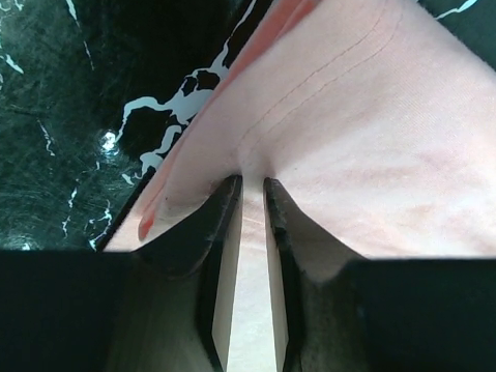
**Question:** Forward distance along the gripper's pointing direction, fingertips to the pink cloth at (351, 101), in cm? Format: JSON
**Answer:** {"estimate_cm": 1.6}

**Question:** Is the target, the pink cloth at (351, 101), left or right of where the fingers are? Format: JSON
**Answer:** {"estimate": "right"}

